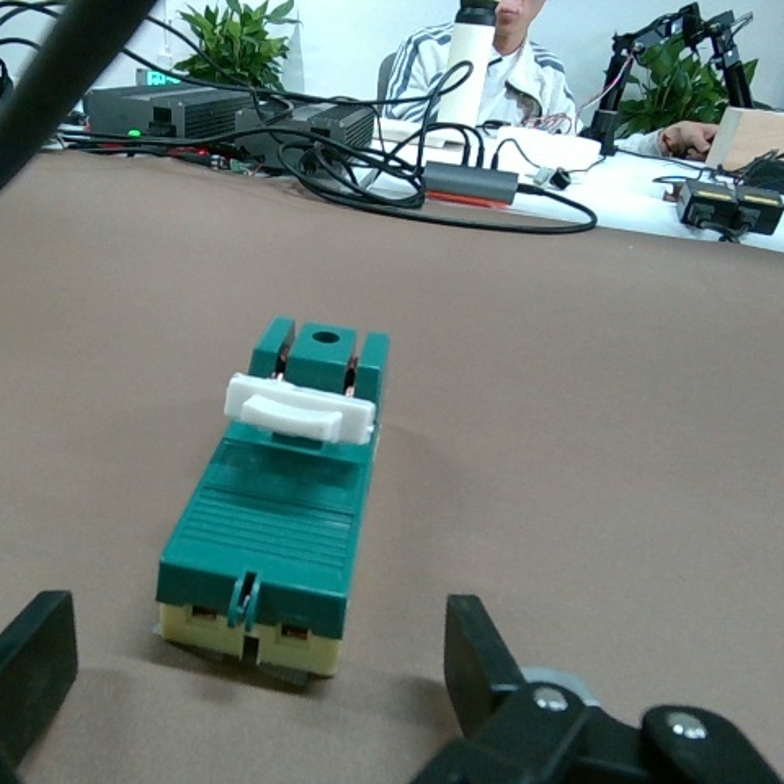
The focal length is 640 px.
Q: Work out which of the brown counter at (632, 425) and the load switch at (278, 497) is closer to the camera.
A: The closer one is the load switch.
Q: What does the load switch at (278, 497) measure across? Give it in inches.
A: I'd say 1.7 inches.
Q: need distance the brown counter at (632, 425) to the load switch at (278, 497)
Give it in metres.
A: About 0.181 metres apart.
